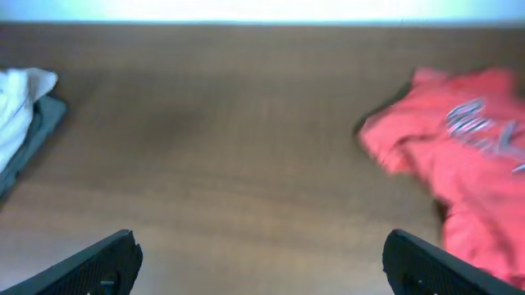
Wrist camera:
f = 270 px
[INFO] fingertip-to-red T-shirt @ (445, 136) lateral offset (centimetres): 29 right
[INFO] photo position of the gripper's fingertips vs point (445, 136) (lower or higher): lower
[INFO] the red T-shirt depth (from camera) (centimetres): 41
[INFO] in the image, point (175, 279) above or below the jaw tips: below
